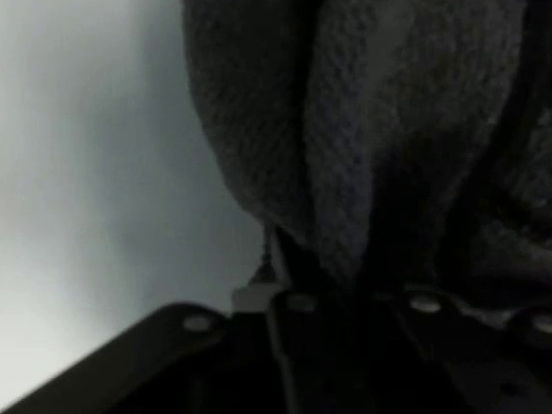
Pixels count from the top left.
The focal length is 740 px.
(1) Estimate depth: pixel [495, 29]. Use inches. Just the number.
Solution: 5.7
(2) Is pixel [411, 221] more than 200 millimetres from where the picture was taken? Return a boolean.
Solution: false
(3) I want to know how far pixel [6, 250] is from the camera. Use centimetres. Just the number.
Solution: 20.5
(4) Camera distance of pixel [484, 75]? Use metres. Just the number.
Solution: 0.147
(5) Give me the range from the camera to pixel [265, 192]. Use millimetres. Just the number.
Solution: 154
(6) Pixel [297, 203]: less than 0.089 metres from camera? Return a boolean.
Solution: false
